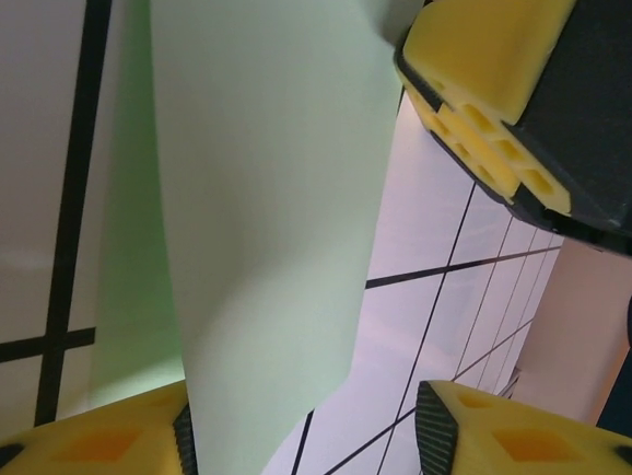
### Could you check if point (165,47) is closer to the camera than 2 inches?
no

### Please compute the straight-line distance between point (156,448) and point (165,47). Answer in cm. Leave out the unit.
6.9

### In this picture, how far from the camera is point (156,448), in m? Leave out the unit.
0.064

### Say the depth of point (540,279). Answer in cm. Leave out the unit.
51.3

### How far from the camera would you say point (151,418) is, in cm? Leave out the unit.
7.2

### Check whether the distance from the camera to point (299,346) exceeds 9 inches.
no

